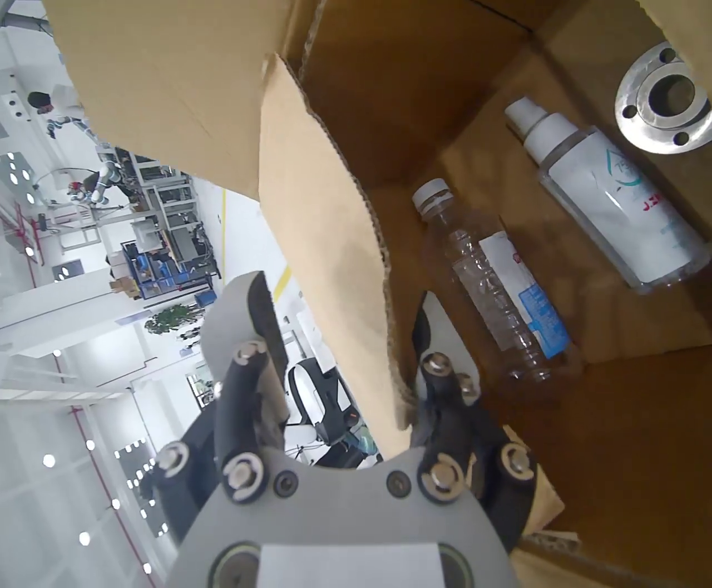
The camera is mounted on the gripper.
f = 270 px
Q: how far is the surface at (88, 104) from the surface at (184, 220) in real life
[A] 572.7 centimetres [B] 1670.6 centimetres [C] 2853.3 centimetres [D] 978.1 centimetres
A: A
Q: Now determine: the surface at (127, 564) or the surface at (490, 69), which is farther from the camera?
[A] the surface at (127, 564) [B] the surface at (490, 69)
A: A
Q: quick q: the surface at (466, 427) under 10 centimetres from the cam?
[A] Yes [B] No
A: A
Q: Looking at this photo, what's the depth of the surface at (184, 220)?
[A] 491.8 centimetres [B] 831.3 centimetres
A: A
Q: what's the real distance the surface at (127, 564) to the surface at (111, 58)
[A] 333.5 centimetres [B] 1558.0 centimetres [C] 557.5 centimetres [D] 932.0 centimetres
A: D
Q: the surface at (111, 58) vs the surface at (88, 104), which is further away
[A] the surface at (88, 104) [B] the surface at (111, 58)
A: A
